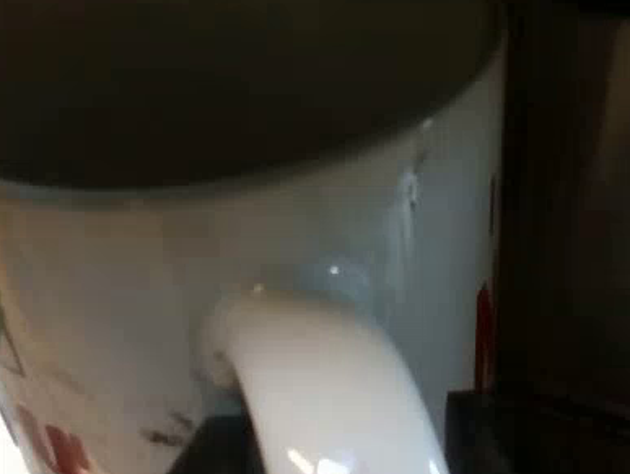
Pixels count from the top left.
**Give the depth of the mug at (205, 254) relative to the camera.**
~4.2 in

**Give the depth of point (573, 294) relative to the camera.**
~7.9 in

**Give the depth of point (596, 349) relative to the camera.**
~8.2 in

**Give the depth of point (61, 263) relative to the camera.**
~4.4 in

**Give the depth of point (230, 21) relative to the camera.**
~6.6 in

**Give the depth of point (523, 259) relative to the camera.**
~7.9 in

